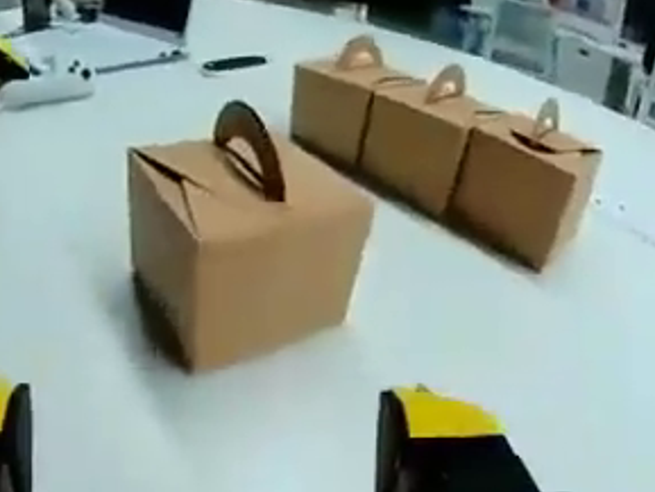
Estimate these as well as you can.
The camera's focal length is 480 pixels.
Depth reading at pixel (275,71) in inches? 28.1
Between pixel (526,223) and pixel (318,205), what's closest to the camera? pixel (318,205)
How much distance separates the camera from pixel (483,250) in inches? 14.5
